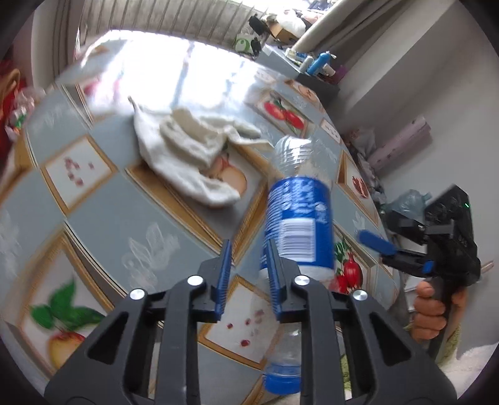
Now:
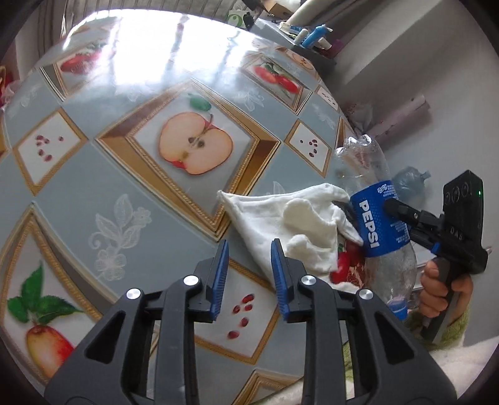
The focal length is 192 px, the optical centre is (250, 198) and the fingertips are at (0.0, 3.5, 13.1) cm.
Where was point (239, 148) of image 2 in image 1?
[252, 186]
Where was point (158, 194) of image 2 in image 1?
[185, 224]
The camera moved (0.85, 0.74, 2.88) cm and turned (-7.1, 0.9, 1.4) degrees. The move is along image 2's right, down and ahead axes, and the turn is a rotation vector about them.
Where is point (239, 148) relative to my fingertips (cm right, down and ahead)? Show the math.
In image 1: (252, 186)
Lens distortion: too large to triangulate
Depth ≈ 17.7 cm
Right of the camera = (x - centre x) * depth / focal length = (239 - 250) * 17.7 / 192 = -1.0 cm
Down from the camera = (y - centre y) * depth / focal length = (148 - 198) * 17.7 / 192 = -4.6 cm
From the fingertips = (right, down, depth) - fingertips = (-1.0, -4.6, 17.7) - (0.0, 3.5, 13.1) = (-1.0, -8.1, 4.6) cm
Between the fingers? no
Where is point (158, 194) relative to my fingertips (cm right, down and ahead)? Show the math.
In image 1: (185, 224)
Lens distortion: too large to triangulate
Depth ≈ 12.7 cm
Right of the camera ≈ -6.6 cm
Down from the camera ≈ -0.3 cm
From the fingertips = (right, down, depth) - fingertips = (-6.6, -0.3, 12.7) - (0.0, 3.5, 13.1) = (-6.6, -3.8, -0.4) cm
Between the fingers? no
